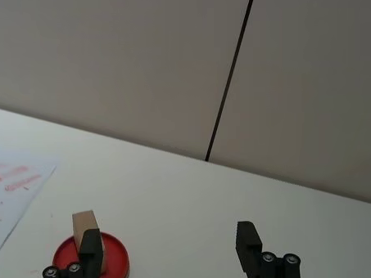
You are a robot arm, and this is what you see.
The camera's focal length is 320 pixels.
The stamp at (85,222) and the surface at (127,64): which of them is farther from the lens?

the surface at (127,64)

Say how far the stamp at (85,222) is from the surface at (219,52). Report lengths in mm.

277 millimetres

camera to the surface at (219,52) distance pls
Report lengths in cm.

43.1 centimetres

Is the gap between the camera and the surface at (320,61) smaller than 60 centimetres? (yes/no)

yes

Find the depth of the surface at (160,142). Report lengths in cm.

48.9 centimetres

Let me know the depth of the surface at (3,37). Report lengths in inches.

17.6 inches

